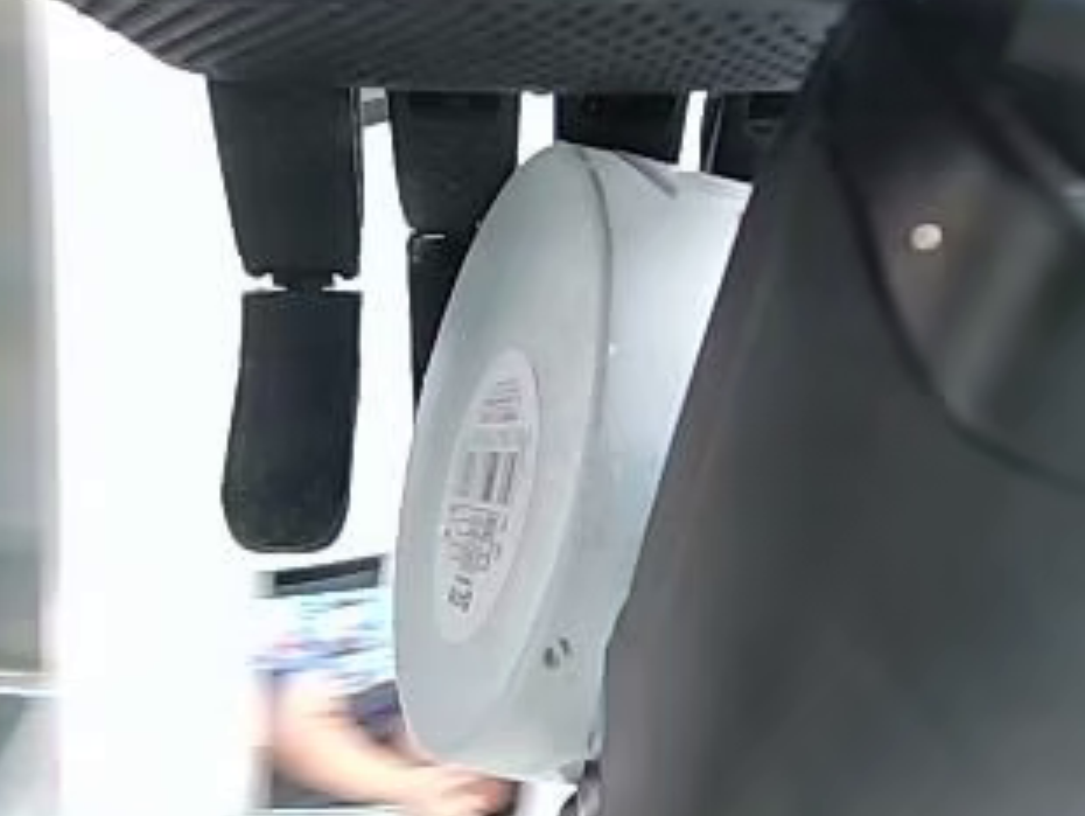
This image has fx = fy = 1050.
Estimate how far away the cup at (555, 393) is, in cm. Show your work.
Actual size ≈ 6.3 cm
Opposite edges: (449, 762), (624, 156)
Apparent size = √((624 - 449)² + (762 - 156)²) = 631 px
Distance = focal length × actual size / apparent size = 1050 × 6.3 / 631 = 10.5 cm
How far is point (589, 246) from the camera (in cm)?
10.0
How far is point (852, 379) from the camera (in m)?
0.05
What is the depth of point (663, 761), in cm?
6.8
